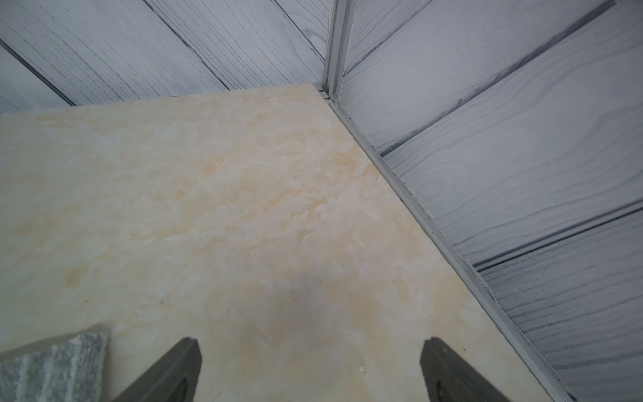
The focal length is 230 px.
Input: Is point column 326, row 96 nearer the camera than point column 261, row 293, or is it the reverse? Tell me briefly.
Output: Point column 261, row 293, by the look of it.
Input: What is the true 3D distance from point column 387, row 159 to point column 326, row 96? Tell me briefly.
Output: I'd say 191mm.
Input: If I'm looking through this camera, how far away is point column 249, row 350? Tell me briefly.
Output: I'd say 185mm.
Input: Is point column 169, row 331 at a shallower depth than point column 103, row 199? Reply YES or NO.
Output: YES
